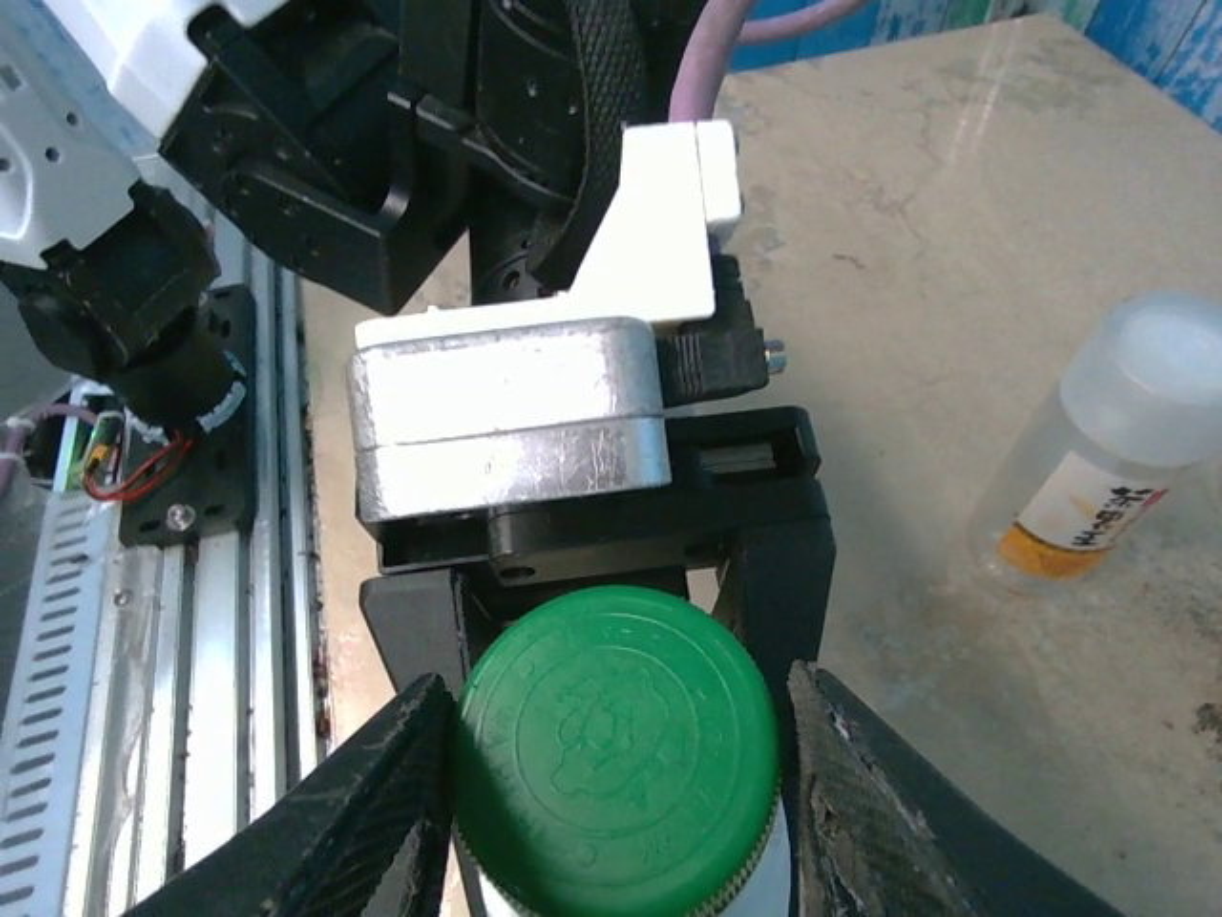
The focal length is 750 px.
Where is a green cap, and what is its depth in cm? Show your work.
Pixel: (615, 755)
Edge pixels: (453, 750), (778, 750)
Size in pixels = 778 − 453 = 325 px
Physical size ≈ 3.7 cm
Distance from the camera = focal length × physical size / size in pixels = 750 × 3.7 / 325 = 8.5 cm
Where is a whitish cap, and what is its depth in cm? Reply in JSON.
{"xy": [1169, 354], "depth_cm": 25.9}
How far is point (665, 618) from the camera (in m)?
0.090
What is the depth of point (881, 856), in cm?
6.5
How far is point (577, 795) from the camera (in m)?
0.081
